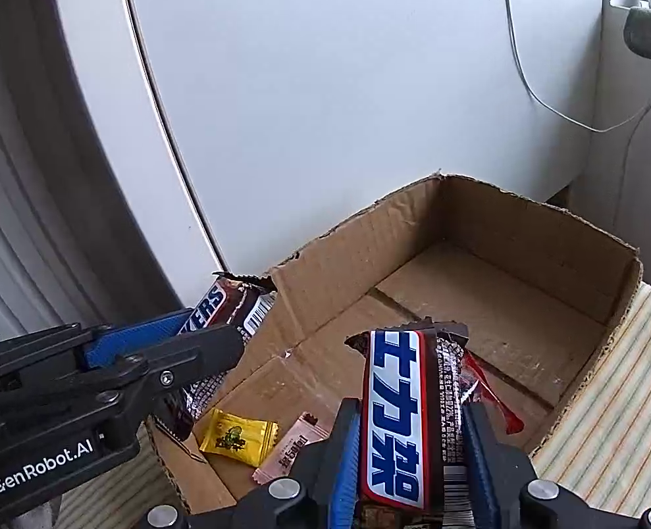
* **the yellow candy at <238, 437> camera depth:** 21.2 cm.
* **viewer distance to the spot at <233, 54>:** 22.9 cm.
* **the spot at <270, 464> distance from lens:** 20.0 cm.
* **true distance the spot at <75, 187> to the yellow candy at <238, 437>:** 26.3 cm.
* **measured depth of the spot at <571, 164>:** 55.8 cm.
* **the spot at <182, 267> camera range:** 26.6 cm.
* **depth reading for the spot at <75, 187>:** 31.0 cm.
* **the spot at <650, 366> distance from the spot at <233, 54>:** 33.2 cm.
